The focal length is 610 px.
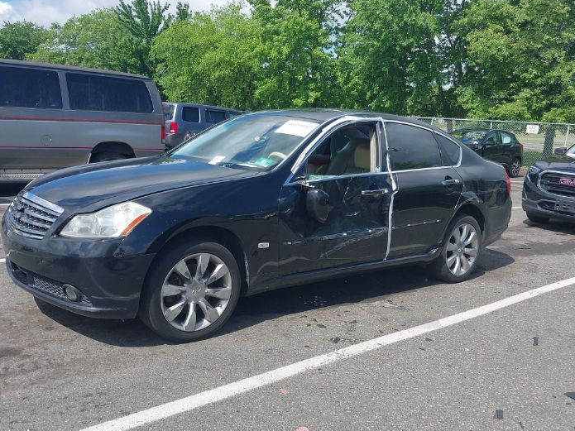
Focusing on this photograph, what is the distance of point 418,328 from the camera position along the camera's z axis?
4831 millimetres

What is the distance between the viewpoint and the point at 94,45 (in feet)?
233

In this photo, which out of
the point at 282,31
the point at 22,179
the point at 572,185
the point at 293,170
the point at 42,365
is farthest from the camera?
the point at 282,31

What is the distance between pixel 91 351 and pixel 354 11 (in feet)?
130

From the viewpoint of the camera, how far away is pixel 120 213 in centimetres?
393

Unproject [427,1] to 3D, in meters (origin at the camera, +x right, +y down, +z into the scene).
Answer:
(7.69, -11.79, 34.20)

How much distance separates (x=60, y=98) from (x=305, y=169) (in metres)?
6.85

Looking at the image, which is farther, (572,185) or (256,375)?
(572,185)

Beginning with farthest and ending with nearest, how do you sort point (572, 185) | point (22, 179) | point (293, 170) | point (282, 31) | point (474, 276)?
1. point (282, 31)
2. point (22, 179)
3. point (572, 185)
4. point (474, 276)
5. point (293, 170)

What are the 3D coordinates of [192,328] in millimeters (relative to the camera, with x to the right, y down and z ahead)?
(-659, 784, 4201)

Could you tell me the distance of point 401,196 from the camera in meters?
5.48

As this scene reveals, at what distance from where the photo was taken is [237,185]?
4.41 metres

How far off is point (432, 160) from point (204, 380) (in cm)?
338

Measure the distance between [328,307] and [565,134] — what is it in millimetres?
22207

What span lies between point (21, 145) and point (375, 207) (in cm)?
688

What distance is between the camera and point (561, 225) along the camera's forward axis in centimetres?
1044

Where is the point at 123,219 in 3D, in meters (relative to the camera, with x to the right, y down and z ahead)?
(-1.06, 0.03, 3.91)

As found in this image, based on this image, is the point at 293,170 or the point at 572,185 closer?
the point at 293,170

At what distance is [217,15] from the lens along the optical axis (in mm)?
52069

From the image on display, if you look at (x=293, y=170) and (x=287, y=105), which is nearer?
(x=293, y=170)

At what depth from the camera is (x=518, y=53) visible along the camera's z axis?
97.5ft

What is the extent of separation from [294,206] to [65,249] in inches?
66.9

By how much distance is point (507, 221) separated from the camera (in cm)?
704
